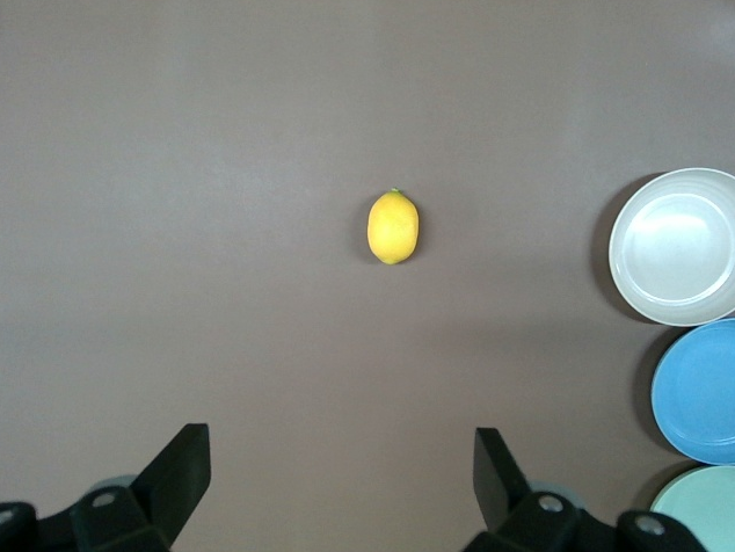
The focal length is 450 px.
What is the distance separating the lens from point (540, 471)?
0.617 m

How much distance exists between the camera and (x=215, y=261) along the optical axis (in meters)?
0.605

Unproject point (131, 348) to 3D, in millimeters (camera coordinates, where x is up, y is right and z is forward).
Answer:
(-101, -328, 622)

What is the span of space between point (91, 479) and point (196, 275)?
0.342 metres

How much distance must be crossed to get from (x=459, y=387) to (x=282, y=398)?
0.244 metres

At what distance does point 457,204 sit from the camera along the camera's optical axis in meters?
0.585

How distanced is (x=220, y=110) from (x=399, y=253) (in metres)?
0.298

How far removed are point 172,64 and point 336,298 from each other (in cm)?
37.1

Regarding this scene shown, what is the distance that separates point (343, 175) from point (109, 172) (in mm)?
313

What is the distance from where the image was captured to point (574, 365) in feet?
1.968

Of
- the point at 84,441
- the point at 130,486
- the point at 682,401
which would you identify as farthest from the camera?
the point at 84,441

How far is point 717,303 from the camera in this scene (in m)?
0.564

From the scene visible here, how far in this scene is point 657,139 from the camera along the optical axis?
0.564 m

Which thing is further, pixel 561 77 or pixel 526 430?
pixel 526 430

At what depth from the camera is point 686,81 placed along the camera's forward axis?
0.555 m

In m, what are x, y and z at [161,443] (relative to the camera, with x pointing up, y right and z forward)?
(-0.238, -0.293, 0.635)

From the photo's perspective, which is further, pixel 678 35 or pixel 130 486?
pixel 678 35

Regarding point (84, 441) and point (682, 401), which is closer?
point (682, 401)

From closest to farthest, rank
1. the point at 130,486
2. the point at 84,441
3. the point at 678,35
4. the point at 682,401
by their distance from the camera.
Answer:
the point at 130,486 → the point at 678,35 → the point at 682,401 → the point at 84,441

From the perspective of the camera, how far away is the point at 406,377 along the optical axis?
0.611 meters

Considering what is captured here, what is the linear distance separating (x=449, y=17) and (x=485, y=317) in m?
0.384

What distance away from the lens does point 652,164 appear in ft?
1.860

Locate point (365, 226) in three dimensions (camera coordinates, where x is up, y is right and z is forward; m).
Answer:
(0.065, -0.002, 0.593)
